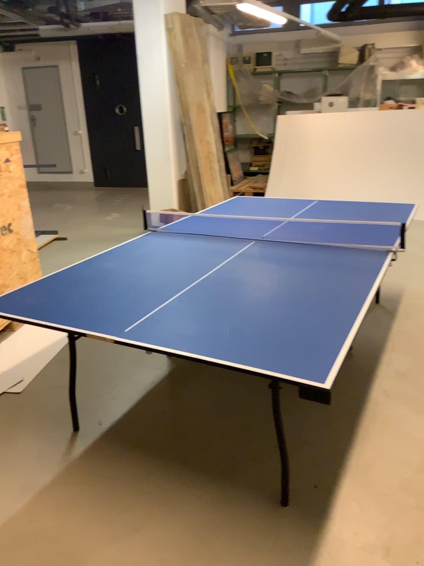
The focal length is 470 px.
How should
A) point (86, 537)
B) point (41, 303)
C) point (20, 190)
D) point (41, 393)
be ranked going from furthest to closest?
point (20, 190) → point (41, 393) → point (41, 303) → point (86, 537)

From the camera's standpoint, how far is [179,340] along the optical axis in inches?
63.2

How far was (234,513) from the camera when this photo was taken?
183 cm

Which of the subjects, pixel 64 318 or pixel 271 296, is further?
pixel 271 296

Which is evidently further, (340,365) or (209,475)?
(340,365)

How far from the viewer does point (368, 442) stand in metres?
2.18

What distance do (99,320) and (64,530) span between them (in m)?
0.81

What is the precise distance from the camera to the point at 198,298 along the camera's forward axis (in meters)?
1.95

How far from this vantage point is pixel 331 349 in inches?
58.6

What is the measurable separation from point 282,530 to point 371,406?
92 centimetres

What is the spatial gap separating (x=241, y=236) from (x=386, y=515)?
1570mm

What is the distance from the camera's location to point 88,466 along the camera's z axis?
6.89ft

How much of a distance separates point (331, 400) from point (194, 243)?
1.16 metres

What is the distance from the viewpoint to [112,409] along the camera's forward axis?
2.50 m

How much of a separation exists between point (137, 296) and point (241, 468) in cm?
88

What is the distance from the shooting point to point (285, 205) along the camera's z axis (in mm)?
3061

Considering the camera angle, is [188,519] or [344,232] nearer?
[188,519]

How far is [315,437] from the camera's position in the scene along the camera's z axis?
2219 mm

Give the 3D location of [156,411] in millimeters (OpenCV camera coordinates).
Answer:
(-288, 712, 2473)

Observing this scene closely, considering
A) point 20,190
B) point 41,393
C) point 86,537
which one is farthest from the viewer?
point 20,190

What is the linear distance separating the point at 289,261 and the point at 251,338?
0.86 meters

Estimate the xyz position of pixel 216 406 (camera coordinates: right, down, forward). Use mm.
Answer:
(29, 695, 2496)

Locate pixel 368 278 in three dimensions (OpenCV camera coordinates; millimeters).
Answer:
(700, 8, 2070)
